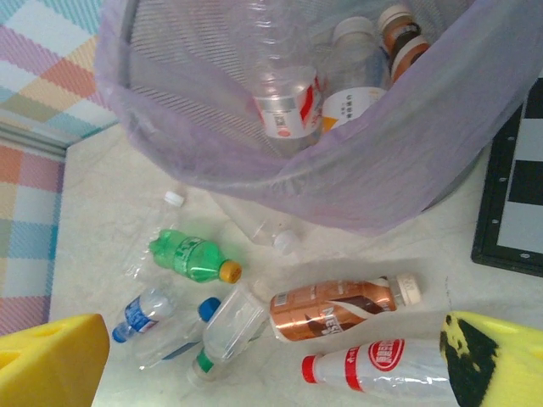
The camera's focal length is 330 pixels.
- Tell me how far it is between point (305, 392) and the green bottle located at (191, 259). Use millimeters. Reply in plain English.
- roughly 226 mm
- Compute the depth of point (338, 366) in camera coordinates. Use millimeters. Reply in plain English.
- 354 mm from the camera.
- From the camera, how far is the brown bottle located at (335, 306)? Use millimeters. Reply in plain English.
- Depth: 353 mm.
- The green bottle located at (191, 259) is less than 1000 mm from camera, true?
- Yes
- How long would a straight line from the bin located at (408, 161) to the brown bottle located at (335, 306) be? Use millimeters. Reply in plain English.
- It's about 244 mm.
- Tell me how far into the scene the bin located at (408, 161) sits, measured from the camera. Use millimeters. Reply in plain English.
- 145 mm, roughly.
